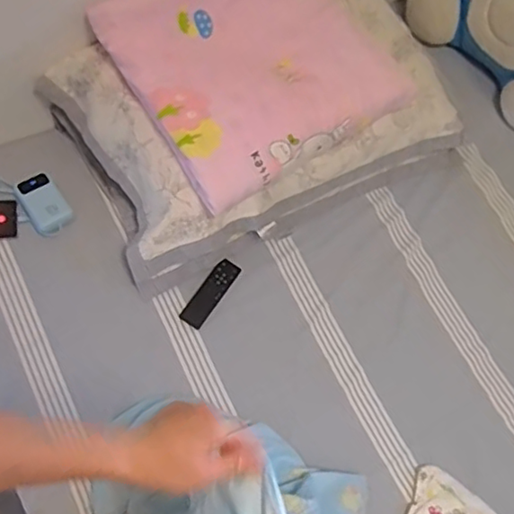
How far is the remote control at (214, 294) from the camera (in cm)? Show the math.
Opposite edges: (233, 262), (187, 324)
True span parallel to the image plane ≈ 13.9 cm
Span in pixels = √((233 − 187)² + (324 − 262)²) = 77 px
Focal length ≈ 590 px
Distance from the camera = focal length × true span / span in pixels = 590 × 13.9 / 77 = 106.5 cm
